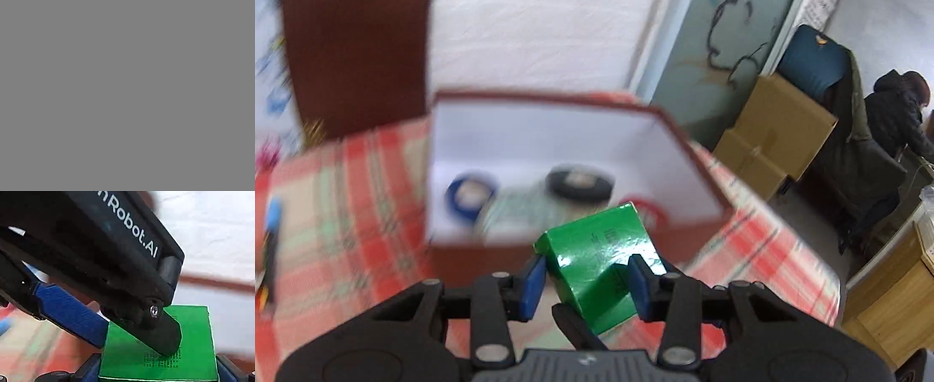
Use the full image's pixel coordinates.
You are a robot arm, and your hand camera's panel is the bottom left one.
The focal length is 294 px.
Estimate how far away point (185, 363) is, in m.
0.123
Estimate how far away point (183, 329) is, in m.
0.141
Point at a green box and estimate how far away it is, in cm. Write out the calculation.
Location: (157, 367)
Opposite edges: (102, 352), (215, 354)
Size in pixels = √((215 − 102)² + (354 − 352)²) = 113 px
Real size ≈ 5.1 cm
Distance from the camera = focal length × real size / size in pixels = 294 × 5.1 / 113 = 13.3 cm
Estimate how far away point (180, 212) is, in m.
0.549
